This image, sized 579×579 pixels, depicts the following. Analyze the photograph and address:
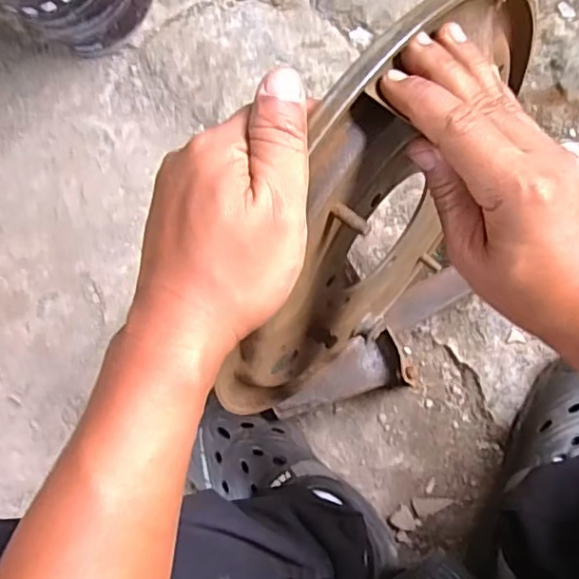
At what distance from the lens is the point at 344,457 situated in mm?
619

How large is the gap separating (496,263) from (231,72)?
487 millimetres

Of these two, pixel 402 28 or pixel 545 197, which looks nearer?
pixel 545 197

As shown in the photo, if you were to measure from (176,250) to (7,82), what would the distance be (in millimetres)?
592

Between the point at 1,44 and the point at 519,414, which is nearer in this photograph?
the point at 519,414

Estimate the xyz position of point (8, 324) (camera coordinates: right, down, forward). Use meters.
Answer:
(-0.329, 0.045, 0.702)

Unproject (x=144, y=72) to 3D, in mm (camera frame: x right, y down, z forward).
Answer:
(-161, -240, 699)

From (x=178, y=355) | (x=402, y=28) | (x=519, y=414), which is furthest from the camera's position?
(x=519, y=414)

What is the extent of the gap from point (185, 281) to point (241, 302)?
0.02 m

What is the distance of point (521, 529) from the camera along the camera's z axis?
457 mm

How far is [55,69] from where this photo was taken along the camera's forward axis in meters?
0.71

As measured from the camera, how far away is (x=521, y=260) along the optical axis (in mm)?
252

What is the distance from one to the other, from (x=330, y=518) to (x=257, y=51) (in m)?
0.49

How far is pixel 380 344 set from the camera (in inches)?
22.04

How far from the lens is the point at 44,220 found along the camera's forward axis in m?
0.71

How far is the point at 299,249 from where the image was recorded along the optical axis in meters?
0.24

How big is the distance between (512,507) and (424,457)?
0.15 m

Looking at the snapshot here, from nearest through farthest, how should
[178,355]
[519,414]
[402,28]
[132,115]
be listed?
1. [178,355]
2. [402,28]
3. [519,414]
4. [132,115]

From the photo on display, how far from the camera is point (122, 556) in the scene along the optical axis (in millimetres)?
215

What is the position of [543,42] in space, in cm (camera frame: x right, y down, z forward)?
(26.2, -25.0, 62.6)

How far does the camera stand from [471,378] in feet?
1.98

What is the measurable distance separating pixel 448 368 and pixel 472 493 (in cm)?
13.4

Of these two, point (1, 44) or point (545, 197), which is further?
point (1, 44)
